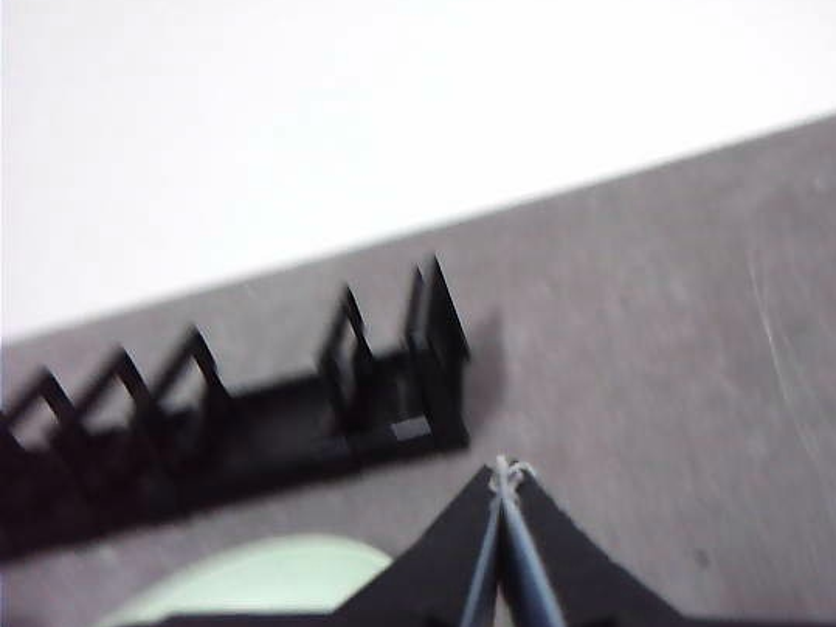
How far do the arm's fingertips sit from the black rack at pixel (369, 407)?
350 mm away.

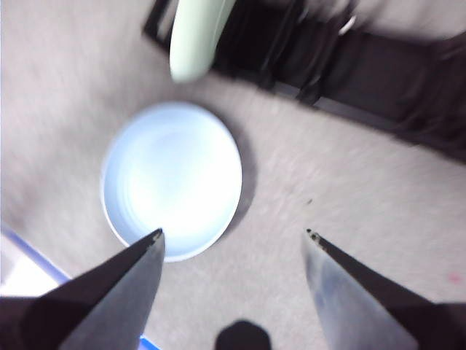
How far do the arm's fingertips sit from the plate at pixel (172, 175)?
326 mm away.

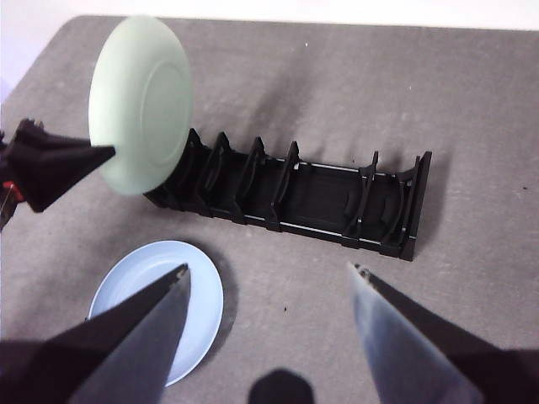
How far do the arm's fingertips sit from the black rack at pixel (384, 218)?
402 mm away.

